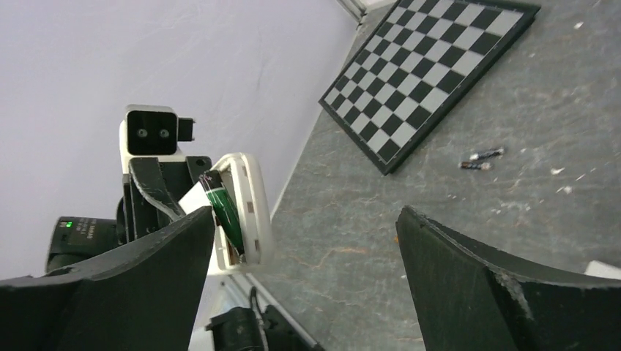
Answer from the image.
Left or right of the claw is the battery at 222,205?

Left

